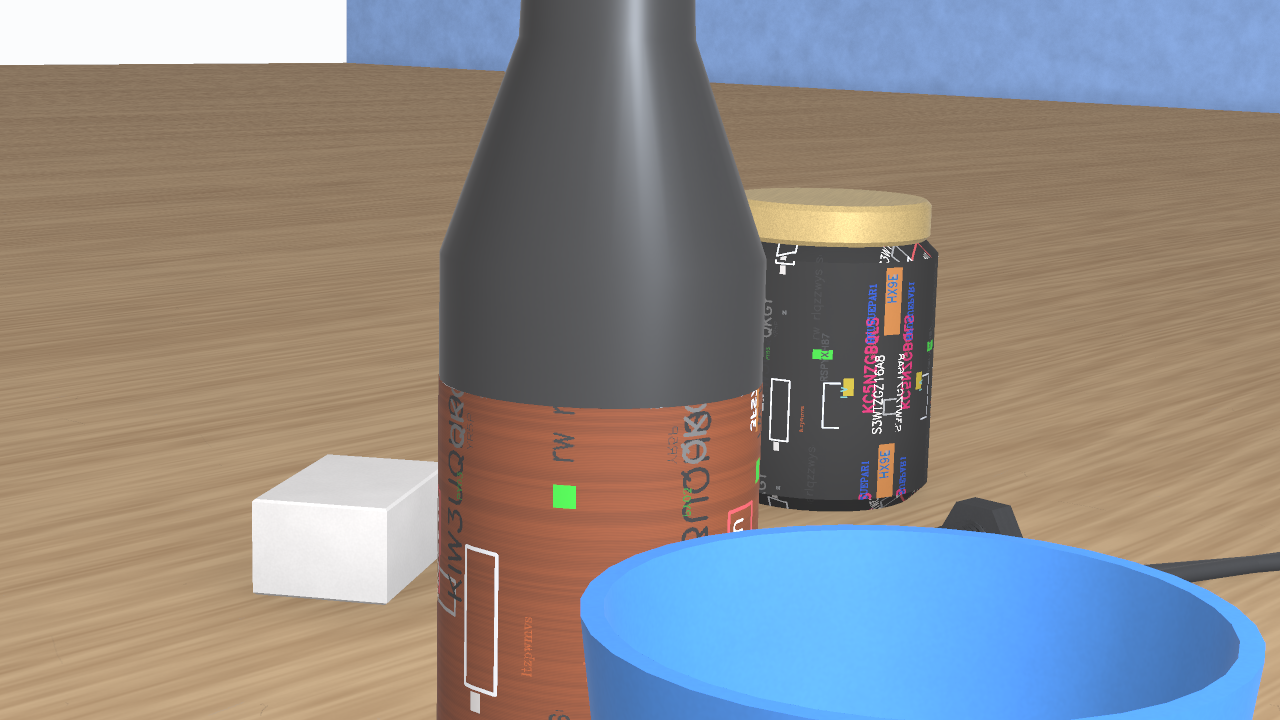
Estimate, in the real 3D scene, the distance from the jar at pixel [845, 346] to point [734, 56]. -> 432.2 cm.
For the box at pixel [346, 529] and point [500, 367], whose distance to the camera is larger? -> The box at pixel [346, 529].
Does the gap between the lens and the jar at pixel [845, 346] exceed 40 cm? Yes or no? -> Yes.
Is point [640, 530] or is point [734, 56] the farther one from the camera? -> Point [734, 56].
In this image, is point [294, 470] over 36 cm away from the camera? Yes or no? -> Yes.
